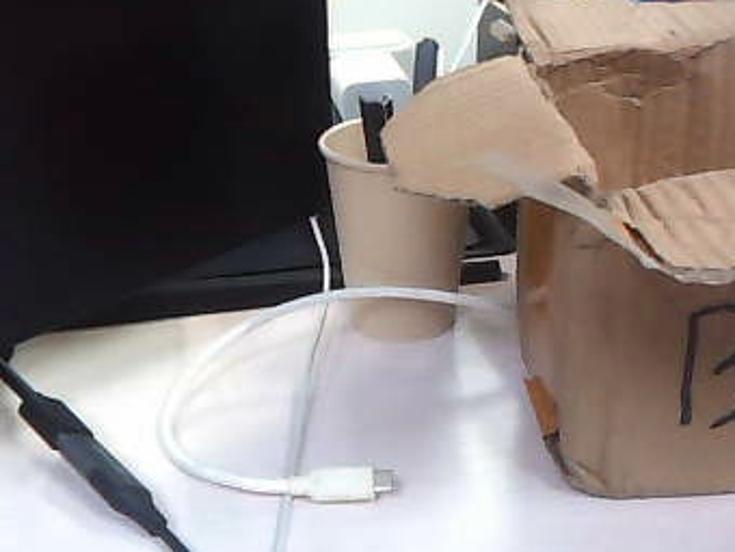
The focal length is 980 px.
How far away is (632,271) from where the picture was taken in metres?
0.328

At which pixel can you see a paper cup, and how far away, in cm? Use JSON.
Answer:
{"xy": [390, 237], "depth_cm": 45.3}

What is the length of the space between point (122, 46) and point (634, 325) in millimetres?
216

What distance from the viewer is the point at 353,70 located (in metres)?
0.607

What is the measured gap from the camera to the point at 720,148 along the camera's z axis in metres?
0.412

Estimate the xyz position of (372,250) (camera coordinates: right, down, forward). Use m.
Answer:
(0.002, -0.012, 0.459)

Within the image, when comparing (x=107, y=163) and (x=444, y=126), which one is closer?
(x=444, y=126)

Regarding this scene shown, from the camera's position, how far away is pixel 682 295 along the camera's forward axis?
1.089 ft

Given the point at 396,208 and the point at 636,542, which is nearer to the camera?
the point at 636,542

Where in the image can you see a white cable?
[340,485]

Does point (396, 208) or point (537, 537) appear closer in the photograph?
point (537, 537)

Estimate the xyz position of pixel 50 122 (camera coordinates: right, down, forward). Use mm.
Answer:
(-119, -57, 369)

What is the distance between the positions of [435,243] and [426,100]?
0.101m

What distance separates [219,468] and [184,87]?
0.157 m

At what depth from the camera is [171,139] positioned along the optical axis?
1.356 feet

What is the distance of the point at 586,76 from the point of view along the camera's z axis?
0.395 m

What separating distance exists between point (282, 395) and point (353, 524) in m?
0.097

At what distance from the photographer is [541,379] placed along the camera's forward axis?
39.5 cm

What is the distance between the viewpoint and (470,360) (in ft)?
1.522
